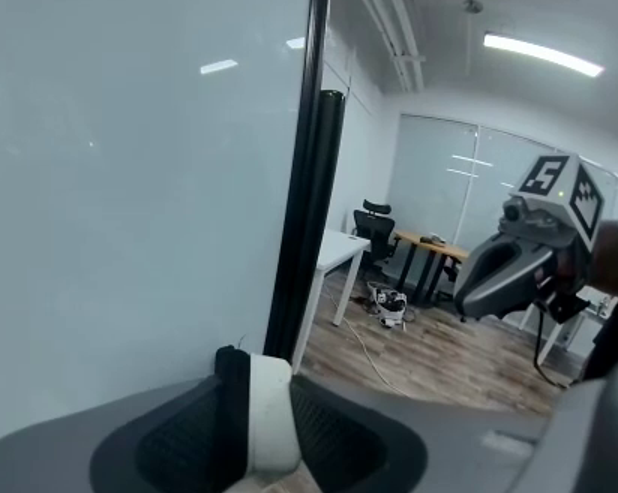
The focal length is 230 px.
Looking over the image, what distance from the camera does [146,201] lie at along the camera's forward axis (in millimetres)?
64

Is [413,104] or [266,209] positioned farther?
[413,104]

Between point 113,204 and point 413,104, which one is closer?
point 113,204

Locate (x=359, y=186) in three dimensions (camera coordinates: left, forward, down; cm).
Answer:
(-66.3, 299.5, -77.6)

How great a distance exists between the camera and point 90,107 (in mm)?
40

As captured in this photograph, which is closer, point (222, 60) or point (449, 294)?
point (222, 60)

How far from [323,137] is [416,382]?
187.5 centimetres

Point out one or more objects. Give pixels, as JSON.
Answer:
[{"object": "white-and-black eraser", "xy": [269, 417]}]

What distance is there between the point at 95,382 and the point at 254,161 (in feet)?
0.41

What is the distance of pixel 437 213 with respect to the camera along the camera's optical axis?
3243mm

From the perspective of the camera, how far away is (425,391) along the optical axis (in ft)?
4.65

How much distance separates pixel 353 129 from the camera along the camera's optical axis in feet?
8.17

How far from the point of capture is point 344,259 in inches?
52.94

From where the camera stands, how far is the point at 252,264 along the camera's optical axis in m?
0.13

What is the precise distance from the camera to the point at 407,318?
2.36 m

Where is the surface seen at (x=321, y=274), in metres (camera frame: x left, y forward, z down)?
(-0.063, 1.094, 0.135)

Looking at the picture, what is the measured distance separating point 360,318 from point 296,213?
218.7 centimetres

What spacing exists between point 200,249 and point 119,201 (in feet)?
0.14
